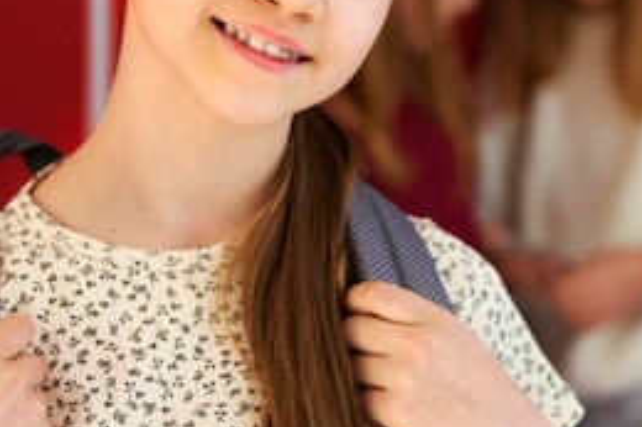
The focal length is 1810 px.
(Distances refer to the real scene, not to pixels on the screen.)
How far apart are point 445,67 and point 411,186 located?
0.82 ft

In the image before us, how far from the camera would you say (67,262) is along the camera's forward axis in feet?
3.95

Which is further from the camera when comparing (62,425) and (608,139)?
(608,139)

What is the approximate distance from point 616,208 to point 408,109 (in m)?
0.37

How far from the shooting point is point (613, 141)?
269cm

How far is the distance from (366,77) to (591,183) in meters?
0.49

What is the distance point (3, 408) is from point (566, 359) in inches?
65.2

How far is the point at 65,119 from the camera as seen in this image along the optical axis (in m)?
2.28

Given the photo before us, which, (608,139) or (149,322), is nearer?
(149,322)

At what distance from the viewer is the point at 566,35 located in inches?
109

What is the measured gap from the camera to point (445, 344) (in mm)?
1180

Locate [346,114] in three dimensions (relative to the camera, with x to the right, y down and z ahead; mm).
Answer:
(34, -129, 2371)

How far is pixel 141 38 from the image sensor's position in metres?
1.21

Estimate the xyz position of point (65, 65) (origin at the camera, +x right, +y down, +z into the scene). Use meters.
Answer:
(-0.32, -0.18, 2.27)

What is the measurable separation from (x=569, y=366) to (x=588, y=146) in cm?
33

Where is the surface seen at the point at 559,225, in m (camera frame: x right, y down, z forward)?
(0.36, 0.02, 2.73)

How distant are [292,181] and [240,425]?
0.56 ft

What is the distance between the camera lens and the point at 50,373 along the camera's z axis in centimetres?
118

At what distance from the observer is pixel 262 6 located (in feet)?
3.69

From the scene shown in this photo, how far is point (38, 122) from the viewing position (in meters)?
2.25
